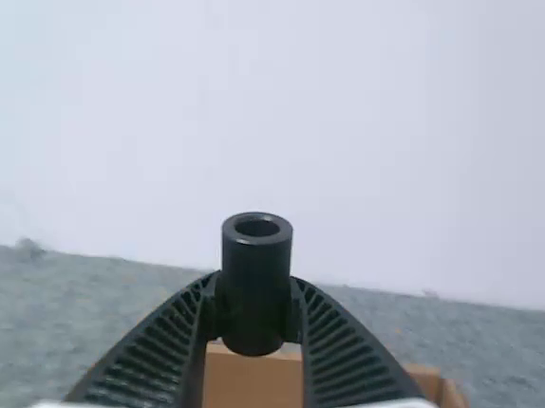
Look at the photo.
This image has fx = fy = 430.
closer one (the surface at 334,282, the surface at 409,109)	surface at 409,109
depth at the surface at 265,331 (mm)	113
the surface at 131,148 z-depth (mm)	409
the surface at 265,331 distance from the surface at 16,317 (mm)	301
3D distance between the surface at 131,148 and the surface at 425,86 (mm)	267
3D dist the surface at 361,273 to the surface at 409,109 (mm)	145
